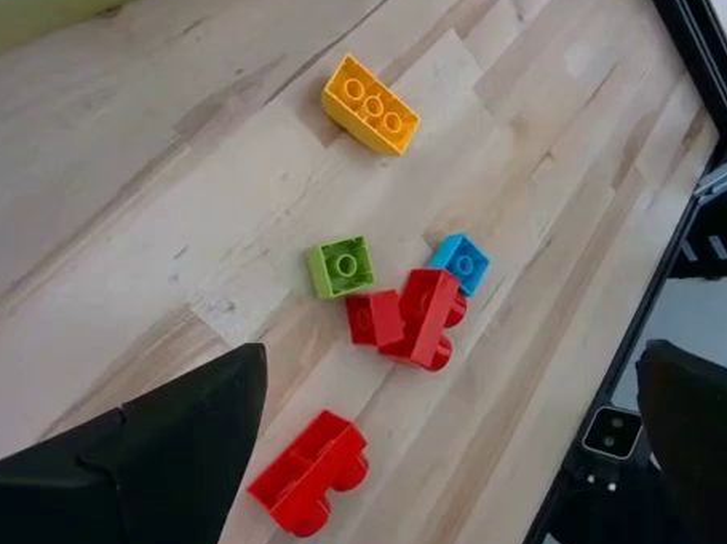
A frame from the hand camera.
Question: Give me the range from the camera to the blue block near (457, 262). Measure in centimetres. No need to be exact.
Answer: 35 centimetres from the camera.

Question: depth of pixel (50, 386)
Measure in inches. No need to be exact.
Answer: Around 10 inches.

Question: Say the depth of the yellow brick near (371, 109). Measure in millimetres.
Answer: Somewhere near 330 millimetres.

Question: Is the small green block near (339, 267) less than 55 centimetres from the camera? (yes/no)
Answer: yes

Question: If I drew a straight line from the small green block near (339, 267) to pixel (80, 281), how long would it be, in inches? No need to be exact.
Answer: Best guess: 5 inches.

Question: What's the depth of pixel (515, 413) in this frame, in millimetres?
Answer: 397 millimetres.

